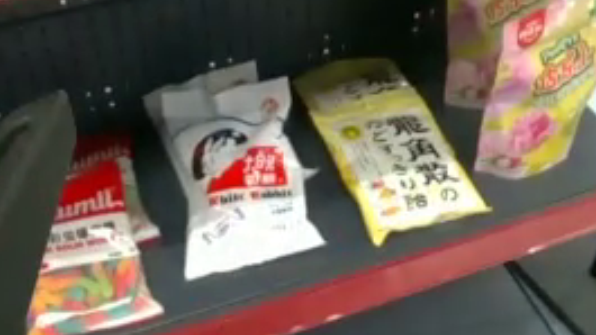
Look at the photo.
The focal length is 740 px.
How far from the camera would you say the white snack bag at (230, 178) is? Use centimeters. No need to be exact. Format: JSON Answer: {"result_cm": 77}
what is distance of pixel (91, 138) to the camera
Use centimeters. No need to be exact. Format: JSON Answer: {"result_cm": 85}
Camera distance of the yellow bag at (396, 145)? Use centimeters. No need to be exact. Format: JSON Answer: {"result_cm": 85}
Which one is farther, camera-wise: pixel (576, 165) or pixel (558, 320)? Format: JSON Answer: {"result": "pixel (558, 320)"}
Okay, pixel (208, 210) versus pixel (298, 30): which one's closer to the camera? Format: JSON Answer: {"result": "pixel (208, 210)"}
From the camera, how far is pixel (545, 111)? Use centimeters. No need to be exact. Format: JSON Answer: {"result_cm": 79}
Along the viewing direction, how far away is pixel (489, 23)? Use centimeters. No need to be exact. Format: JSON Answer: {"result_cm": 83}
